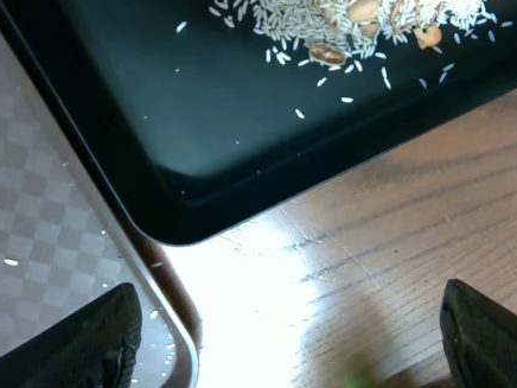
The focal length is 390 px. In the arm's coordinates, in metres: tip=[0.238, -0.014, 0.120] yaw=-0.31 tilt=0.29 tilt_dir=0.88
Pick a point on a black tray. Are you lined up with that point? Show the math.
Black tray: at (198, 148)
Where the gripper would land: (263, 214)
Gap right in the image ≈ -0.033 m
Gap up in the image ≈ 0.029 m
Image right, in the arm's axes = (cos(yaw), sin(yaw)) = (cos(-0.31), sin(-0.31)) = (0.952, -0.305)
Image up, in the arm's axes = (-sin(yaw), cos(yaw)) = (0.305, 0.952)
Move = gap right × image right + gap up × image up = -0.033 × (0.952, -0.305) + 0.029 × (0.305, 0.952) = (-0.023, 0.038) m
Goal = tip + move = (0.238, -0.014) + (-0.023, 0.038) = (0.215, 0.024) m
Length of the move = √((-0.023)² + 0.038²) = 0.044 m
Lined up (within 0.02 m)? 0.044 ≥ 0.02, so no
